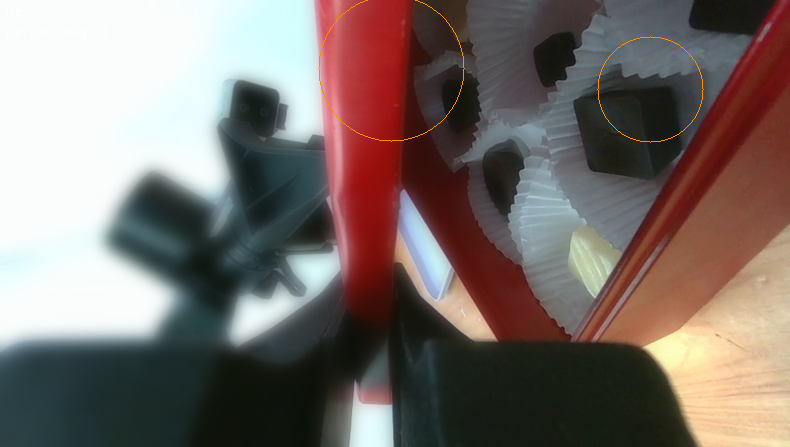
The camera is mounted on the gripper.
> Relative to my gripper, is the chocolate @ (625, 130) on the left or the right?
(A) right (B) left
(A)
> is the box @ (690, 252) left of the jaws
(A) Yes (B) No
(B)
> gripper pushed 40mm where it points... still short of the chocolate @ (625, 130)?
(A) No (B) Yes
(A)
